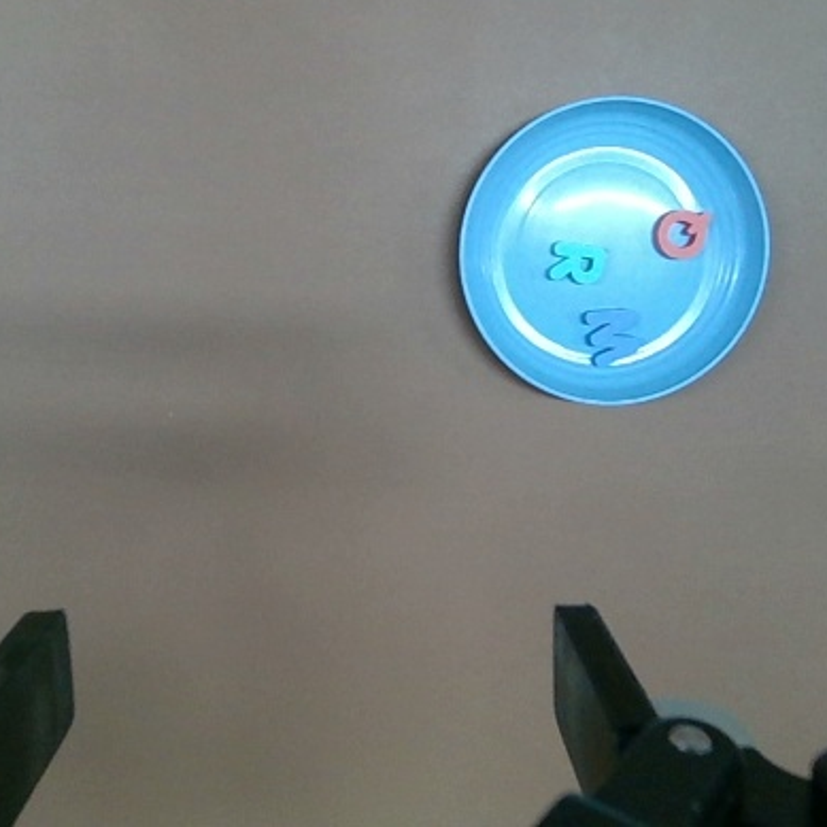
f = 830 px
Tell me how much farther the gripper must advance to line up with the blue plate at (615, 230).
Roughly 388mm.

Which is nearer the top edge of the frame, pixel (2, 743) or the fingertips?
The fingertips.

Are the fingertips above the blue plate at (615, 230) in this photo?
No.

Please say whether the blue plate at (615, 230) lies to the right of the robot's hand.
Yes.

